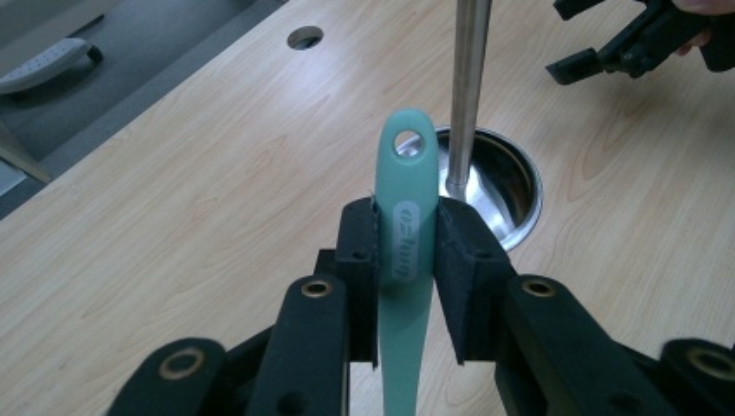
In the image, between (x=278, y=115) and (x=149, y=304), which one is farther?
(x=278, y=115)

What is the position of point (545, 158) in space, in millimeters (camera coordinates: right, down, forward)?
(166, -47, 352)

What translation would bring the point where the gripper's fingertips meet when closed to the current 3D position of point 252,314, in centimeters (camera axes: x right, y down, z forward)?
(-10.7, 8.2, 20.2)

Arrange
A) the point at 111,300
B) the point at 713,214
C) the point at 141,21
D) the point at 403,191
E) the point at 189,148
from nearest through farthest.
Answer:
the point at 403,191, the point at 713,214, the point at 111,300, the point at 189,148, the point at 141,21

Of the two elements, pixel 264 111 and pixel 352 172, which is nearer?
pixel 352 172

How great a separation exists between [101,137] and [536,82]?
1.530 metres

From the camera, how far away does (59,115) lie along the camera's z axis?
148.3cm

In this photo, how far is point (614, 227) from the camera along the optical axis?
12.12 inches

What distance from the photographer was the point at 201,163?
16.13 inches

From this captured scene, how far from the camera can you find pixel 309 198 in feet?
1.207

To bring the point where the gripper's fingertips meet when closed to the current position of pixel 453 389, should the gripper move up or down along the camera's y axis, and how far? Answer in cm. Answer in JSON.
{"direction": "down", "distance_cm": 12.1}

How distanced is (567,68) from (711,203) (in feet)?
0.528

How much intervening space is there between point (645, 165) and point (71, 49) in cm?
195.3

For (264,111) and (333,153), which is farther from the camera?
(264,111)

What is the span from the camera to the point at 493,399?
0.259m

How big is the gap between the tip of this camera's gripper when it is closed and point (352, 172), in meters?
0.268

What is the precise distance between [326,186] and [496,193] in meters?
0.160

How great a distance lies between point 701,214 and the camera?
0.994ft

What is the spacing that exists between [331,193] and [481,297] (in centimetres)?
29.9

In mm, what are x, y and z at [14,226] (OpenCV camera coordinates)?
(-381, 19, 403)

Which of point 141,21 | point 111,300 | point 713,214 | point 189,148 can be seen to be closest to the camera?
point 713,214

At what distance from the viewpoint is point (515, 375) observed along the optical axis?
0.070m

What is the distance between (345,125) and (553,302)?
0.364m

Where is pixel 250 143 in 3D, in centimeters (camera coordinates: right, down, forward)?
(-13.0, -7.2, 41.5)

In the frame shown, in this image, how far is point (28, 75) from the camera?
1439 millimetres

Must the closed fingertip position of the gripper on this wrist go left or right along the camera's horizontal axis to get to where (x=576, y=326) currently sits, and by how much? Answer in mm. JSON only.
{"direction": "right", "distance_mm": 24}

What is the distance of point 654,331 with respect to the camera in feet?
0.871
